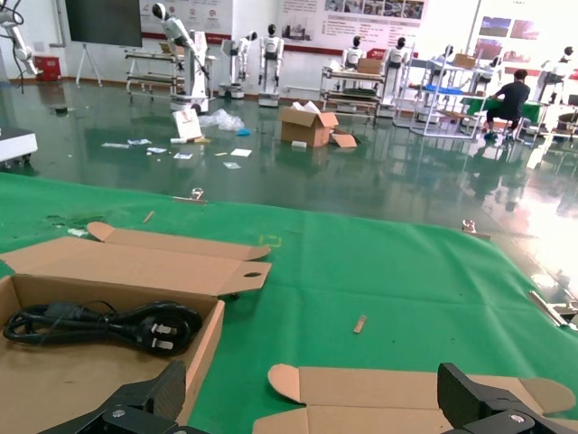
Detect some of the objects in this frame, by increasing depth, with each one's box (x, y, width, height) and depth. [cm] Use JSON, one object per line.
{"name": "brown cardboard carton", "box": [0, 275, 224, 159], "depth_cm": 32.2}
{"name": "open cardboard box", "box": [0, 223, 270, 211], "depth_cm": 32.3}
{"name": "brown cardboard carton", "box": [253, 364, 322, 70], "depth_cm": 33.6}
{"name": "black power cable", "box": [3, 301, 199, 54], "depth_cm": 35.9}
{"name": "brown cardboard carton", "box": [279, 108, 60, 39], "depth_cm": 425.0}
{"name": "clear plastic bag", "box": [199, 108, 46, 23], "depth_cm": 483.0}
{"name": "white humanoid robot", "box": [534, 46, 40, 58], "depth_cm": 485.1}
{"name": "brown cardboard carton", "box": [452, 53, 24, 16], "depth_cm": 493.7}
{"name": "white humanoid robot", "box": [460, 55, 44, 40], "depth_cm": 499.4}
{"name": "white humanoid robot", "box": [417, 44, 37, 79], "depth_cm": 525.9}
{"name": "white humanoid robot", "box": [153, 3, 56, 110], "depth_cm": 537.4}
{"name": "white humanoid robot", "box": [382, 37, 27, 71], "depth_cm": 544.4}
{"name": "brown cardboard carton", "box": [358, 59, 25, 16], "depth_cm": 560.8}
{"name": "black display screen", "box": [66, 0, 76, 47], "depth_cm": 568.1}
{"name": "white humanoid robot", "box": [258, 24, 26, 84], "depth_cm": 572.0}
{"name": "metal rack cart", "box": [320, 67, 65, 56], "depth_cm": 575.4}
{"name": "white humanoid robot", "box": [219, 32, 38, 67], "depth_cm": 582.0}
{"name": "red box", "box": [34, 56, 27, 25], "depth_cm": 586.8}
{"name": "metal rack cart", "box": [125, 50, 59, 52], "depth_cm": 595.8}

